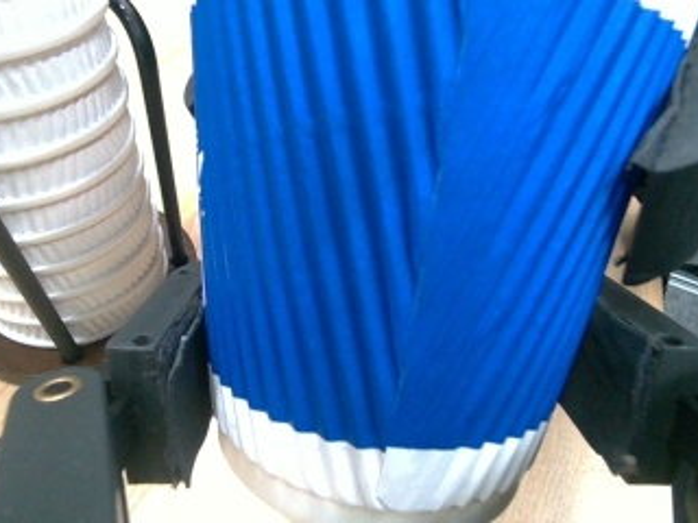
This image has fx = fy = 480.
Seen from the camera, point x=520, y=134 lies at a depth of 0.048 metres.
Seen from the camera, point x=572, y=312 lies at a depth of 0.063 metres.
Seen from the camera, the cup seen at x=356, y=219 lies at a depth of 0.051 metres.
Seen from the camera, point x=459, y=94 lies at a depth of 0.045 metres.
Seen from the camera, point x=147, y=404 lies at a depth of 0.067 metres.
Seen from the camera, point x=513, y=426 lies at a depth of 0.065 metres.
